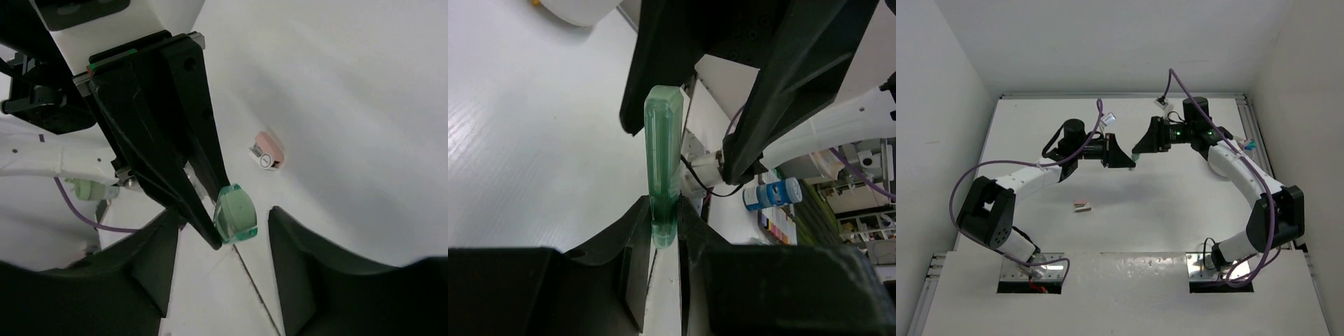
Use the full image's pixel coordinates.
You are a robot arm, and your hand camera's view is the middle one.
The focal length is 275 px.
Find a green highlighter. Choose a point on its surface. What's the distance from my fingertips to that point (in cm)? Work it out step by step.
Where the fingertips would meet: at (661, 202), depth ≈ 14.9 cm
Green highlighter: at (664, 154), depth ≈ 11.4 cm
Ahead = object depth − fingertip depth = 11.4 − 14.9 = -3.5 cm
Right of the fingertips ≈ 0.3 cm
Down from the fingertips ≈ -2.4 cm
Distance = √(ahead² + right² + down²) = √((-3.5)² + 0.3² + (-2.4)²) = 4.3 cm
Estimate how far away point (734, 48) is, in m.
0.158
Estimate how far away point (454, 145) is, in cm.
26.9
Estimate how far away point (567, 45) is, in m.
0.421
